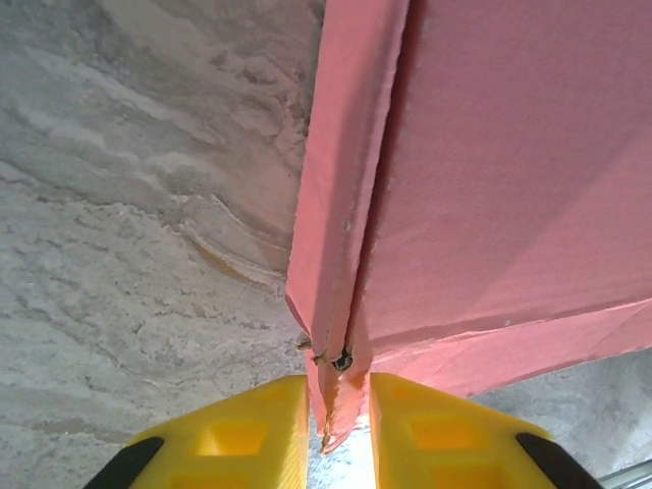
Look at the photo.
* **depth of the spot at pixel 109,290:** 9 cm
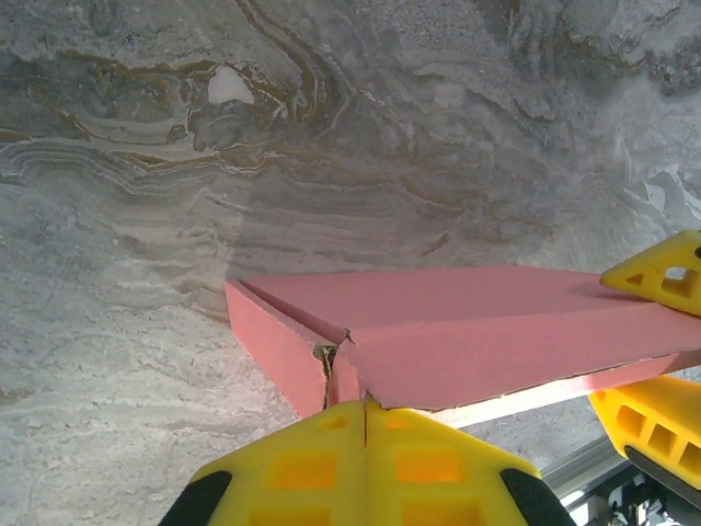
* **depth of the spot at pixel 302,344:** 12 cm
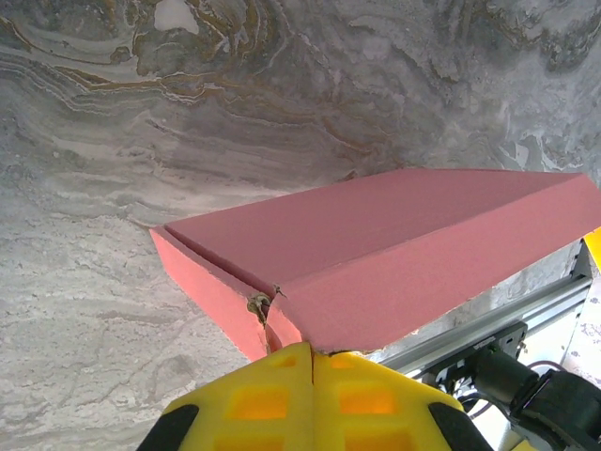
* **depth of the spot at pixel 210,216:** 21 cm
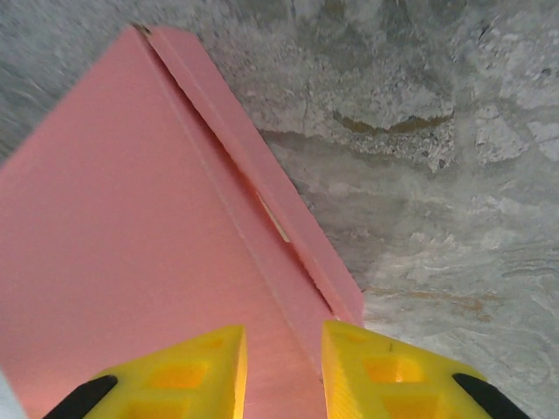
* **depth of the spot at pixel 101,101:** 12 cm
